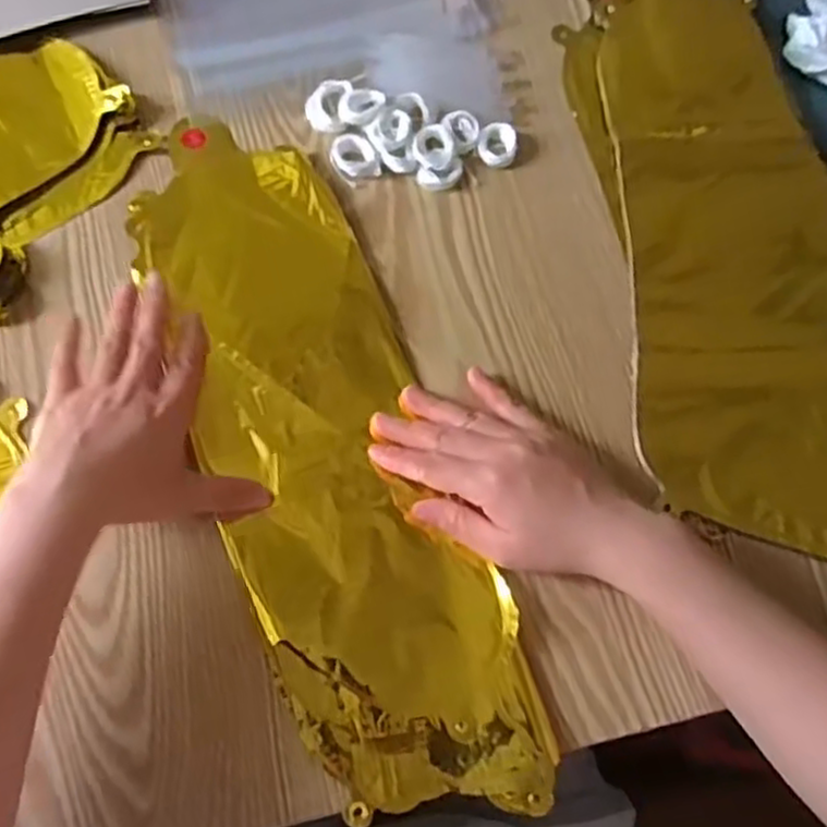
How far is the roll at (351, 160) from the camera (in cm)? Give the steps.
Edges: (328, 158), (379, 158)
Physical size ~ 3.2 cm
Apparent size = 379 - 328 = 51 px
Focal length ~ 780 px
Depth = focal length * physical size / apparent size = 780 * 3.2 / 51 = 48.9 cm
